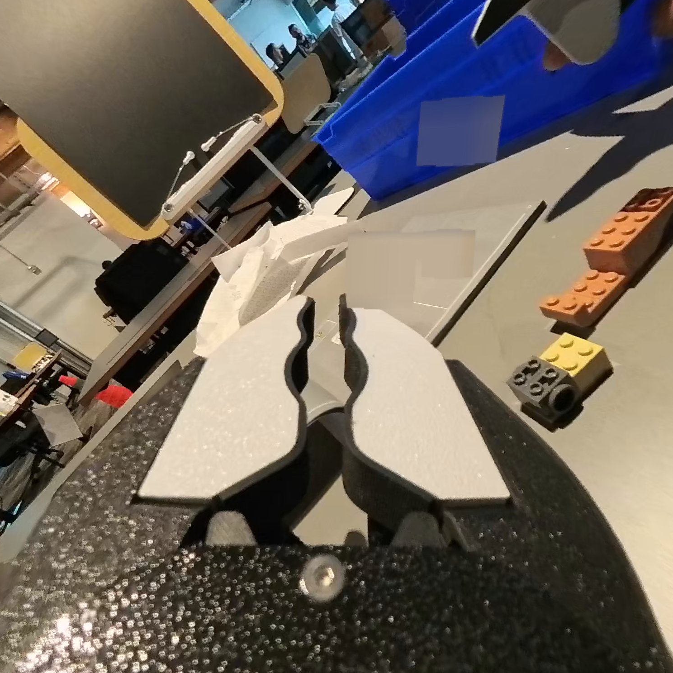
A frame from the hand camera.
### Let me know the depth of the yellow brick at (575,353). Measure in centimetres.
14.2 centimetres

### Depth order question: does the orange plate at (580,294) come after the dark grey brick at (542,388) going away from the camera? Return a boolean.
true

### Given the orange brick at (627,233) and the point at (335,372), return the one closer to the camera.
the orange brick at (627,233)

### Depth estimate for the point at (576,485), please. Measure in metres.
0.067 metres

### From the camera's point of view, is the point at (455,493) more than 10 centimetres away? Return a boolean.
false

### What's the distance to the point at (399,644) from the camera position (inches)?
1.7 inches

